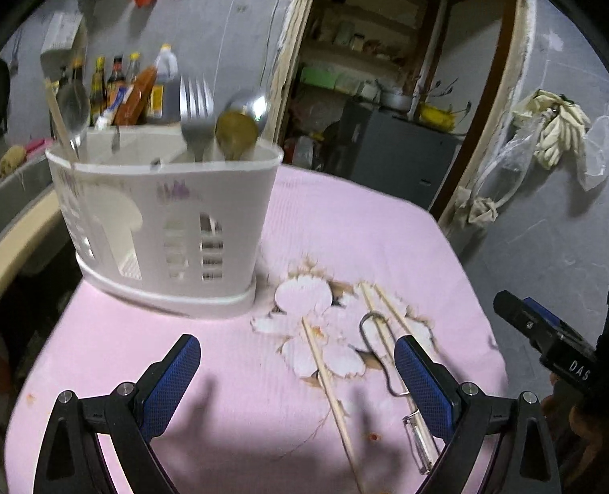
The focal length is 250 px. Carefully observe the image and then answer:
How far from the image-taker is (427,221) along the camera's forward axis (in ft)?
1.431

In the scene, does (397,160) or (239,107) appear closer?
(239,107)

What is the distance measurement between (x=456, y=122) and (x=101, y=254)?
4.829ft

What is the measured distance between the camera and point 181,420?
0.114m

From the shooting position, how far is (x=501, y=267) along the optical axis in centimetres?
63.9

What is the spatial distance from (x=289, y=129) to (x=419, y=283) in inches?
61.81

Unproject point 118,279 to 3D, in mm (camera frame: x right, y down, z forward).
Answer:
(-146, 22, 153)

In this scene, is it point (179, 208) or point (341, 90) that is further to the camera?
point (341, 90)

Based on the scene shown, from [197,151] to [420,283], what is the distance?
11.00 inches

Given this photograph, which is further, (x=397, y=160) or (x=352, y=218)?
(x=397, y=160)

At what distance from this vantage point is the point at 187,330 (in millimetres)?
168

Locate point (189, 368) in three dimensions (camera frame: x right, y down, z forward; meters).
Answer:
(-0.050, 0.051, 0.088)

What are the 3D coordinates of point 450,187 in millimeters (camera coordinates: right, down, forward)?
(566, -242, 823)

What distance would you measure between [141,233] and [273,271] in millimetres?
135

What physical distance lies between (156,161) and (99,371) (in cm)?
16.9

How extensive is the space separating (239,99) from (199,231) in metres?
0.097

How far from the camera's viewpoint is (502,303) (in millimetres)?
132

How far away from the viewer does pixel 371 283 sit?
258 mm

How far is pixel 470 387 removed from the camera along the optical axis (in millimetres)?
61

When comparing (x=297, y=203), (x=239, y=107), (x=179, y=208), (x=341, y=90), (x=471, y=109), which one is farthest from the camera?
(x=341, y=90)

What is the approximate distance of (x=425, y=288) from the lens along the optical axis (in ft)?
0.916

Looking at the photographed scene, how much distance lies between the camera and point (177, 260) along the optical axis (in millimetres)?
142

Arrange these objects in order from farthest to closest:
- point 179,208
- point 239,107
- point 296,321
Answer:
1. point 296,321
2. point 239,107
3. point 179,208
